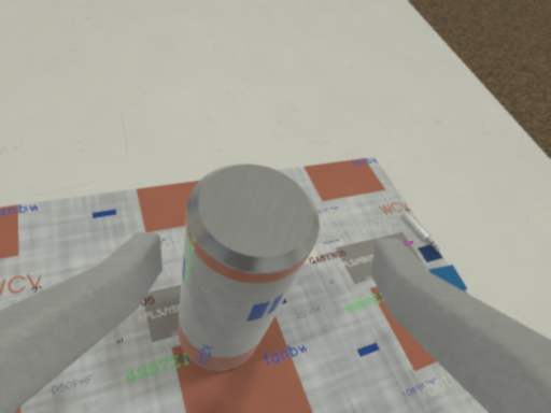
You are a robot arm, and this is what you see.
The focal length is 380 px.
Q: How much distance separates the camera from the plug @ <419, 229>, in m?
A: It's roughly 0.338 meters from the lens.
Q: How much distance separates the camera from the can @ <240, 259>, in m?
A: It's roughly 0.134 meters from the lens.
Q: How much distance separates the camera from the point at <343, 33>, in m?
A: It's roughly 0.556 meters from the lens.
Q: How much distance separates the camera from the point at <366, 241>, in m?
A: It's roughly 0.324 meters from the lens.
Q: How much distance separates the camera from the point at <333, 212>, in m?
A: It's roughly 0.336 meters from the lens.
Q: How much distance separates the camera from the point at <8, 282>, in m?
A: It's roughly 0.239 meters from the lens.
